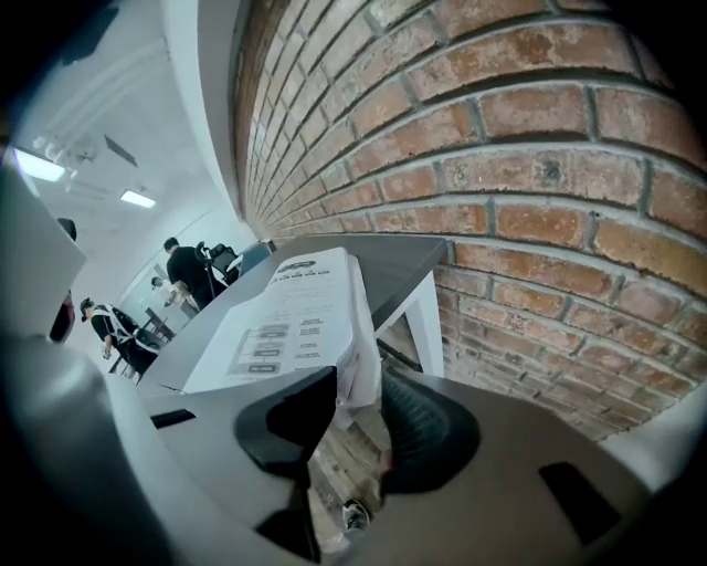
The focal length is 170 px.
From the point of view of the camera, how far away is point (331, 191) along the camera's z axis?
0.40m

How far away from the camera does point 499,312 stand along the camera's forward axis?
237mm

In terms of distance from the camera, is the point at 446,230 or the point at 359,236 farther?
the point at 359,236

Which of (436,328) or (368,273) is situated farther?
(436,328)

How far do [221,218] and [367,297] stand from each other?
527.5 centimetres

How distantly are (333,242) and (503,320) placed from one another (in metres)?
0.45

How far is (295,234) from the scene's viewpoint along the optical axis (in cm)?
91.6

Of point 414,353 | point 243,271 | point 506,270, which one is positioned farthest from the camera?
point 243,271

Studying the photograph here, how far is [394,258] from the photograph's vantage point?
25.5cm

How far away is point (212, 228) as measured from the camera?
3.52 metres

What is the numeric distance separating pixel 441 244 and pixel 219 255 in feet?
12.66

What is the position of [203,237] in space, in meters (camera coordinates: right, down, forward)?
(-4.041, -1.284, 3.441)

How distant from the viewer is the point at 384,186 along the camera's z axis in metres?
0.27

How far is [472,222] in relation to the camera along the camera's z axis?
0.635 feet

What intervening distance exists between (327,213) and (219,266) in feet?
10.93

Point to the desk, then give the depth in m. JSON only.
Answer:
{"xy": [398, 259], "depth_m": 0.247}

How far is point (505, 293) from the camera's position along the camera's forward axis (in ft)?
0.69

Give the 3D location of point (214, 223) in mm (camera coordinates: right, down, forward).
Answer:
(-3759, -1641, 3524)

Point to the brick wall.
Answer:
[530,167]
